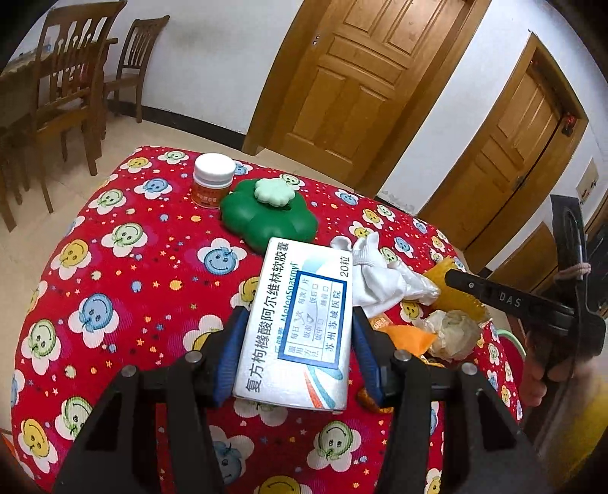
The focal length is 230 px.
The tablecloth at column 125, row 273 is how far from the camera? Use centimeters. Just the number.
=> 13.4
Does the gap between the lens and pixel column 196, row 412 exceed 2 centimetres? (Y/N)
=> Y
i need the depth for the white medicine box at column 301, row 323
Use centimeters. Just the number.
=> 10.5
